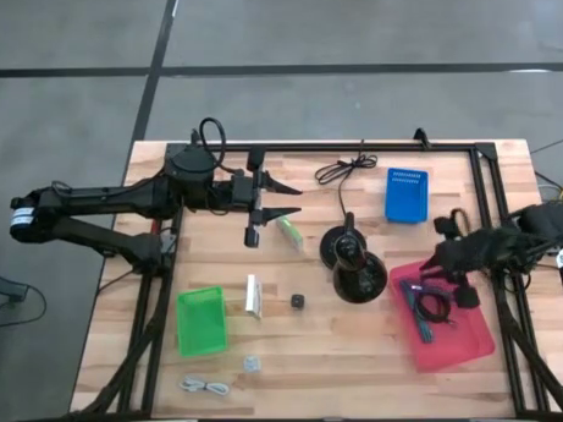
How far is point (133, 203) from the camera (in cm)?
67.7
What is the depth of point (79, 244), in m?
0.797
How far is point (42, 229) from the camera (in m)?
0.682
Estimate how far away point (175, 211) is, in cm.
68.3
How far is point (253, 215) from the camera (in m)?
0.694
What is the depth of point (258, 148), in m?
0.704
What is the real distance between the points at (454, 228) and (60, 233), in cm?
78.0
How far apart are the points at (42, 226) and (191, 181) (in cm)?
29.9
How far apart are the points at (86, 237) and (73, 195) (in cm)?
15.1
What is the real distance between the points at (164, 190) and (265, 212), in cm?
18.4
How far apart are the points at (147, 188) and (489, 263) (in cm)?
64.1
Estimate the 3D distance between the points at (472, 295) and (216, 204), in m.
0.504
